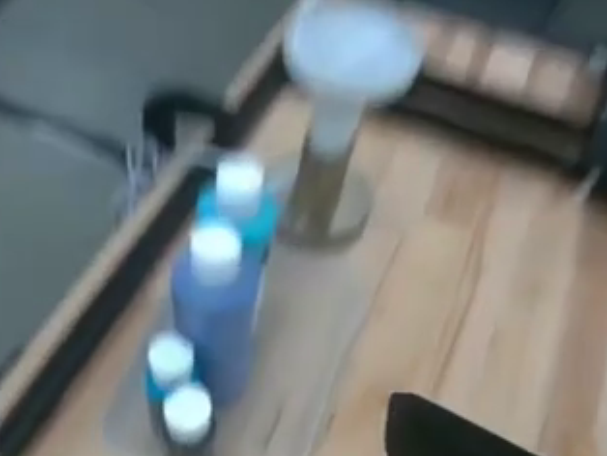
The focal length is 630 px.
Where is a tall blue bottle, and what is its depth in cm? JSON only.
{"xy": [215, 273], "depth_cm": 33.7}
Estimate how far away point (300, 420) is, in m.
0.452
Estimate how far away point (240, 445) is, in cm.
44.1
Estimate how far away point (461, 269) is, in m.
0.529
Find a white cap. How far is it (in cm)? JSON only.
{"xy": [186, 408], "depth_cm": 34.4}
